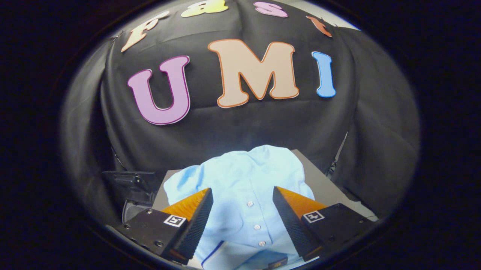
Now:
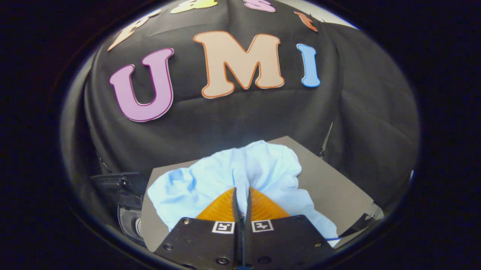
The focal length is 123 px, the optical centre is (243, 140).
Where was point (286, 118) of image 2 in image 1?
[300, 128]
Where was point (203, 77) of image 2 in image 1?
[219, 86]
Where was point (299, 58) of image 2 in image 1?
[314, 67]
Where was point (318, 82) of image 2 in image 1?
[333, 92]
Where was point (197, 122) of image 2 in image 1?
[213, 129]
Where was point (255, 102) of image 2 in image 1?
[269, 112]
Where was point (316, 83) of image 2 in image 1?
[332, 93]
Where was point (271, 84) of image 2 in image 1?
[286, 95]
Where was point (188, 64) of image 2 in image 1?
[204, 73]
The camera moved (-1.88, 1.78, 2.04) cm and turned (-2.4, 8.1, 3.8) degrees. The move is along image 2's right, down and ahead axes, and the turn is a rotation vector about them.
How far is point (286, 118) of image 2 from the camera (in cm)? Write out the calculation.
Match in image 1: (300, 128)
Lens distortion: small
Corrected for the turn = (300, 128) rotated by (2.4, -8.1, -3.8) degrees = (279, 121)
Shift in x = 279 - 286 = -7 px, too small to triangulate
Depth by eye ~ 56.5 cm
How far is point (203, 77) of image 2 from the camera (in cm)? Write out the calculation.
Match in image 1: (219, 86)
Lens distortion: too large to triangulate
Depth by eye ~ 35.1 cm
